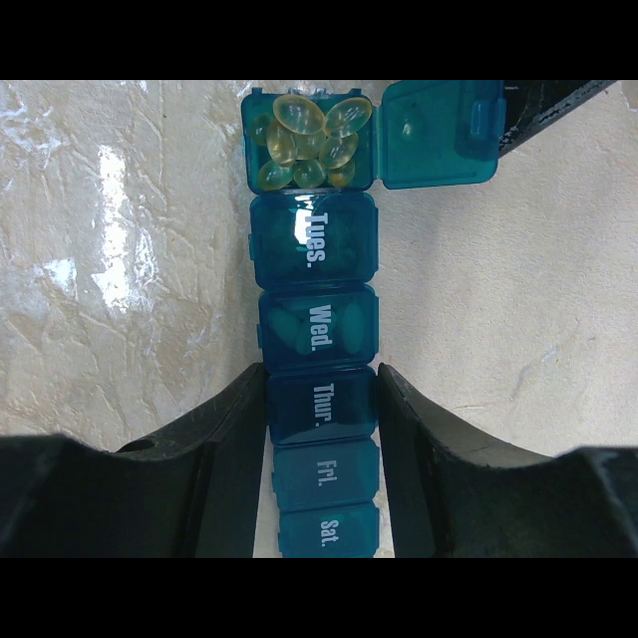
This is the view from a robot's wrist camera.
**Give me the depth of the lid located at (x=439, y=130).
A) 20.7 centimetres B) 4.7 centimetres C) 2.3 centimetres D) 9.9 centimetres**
D

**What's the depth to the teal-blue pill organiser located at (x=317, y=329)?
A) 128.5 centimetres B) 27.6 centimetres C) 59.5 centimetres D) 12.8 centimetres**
D

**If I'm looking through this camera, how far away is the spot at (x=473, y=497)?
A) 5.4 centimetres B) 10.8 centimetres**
A

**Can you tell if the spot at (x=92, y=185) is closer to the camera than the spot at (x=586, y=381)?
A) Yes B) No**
A

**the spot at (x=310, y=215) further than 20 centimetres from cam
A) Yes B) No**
B

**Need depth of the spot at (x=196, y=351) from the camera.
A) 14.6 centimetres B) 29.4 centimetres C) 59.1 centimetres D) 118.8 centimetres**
A

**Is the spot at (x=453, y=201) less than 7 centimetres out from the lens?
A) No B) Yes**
A

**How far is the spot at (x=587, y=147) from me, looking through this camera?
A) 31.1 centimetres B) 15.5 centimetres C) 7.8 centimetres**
B

